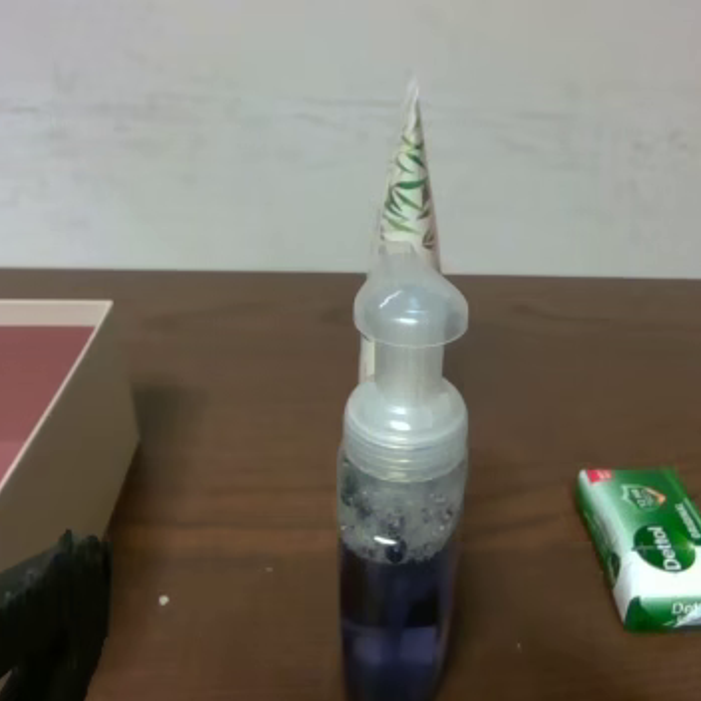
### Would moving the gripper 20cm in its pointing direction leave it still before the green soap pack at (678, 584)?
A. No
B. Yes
A

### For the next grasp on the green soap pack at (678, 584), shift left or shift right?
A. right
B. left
A

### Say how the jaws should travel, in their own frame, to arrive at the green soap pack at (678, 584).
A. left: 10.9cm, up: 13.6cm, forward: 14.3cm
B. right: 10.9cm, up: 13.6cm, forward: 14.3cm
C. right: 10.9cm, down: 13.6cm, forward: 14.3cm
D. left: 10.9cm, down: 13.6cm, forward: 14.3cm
C

